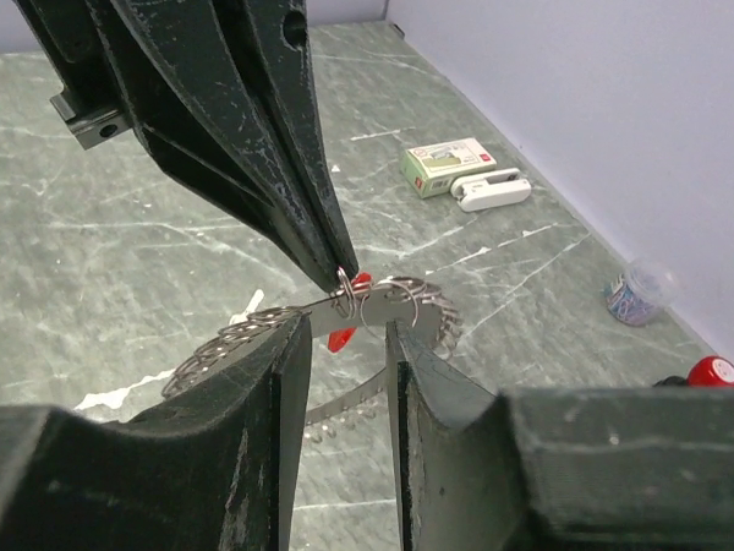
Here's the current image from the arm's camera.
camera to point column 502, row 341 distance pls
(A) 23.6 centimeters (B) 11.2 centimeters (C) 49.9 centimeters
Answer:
C
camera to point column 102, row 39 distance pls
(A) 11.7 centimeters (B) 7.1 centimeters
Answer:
A
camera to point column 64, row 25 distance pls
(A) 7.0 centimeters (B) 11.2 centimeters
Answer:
B
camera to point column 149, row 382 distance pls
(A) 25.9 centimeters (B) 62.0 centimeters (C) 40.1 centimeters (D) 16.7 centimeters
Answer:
C
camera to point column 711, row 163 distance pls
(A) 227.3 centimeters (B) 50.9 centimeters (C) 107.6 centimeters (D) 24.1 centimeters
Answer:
B
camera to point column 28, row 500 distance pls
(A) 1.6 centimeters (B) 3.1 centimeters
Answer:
B
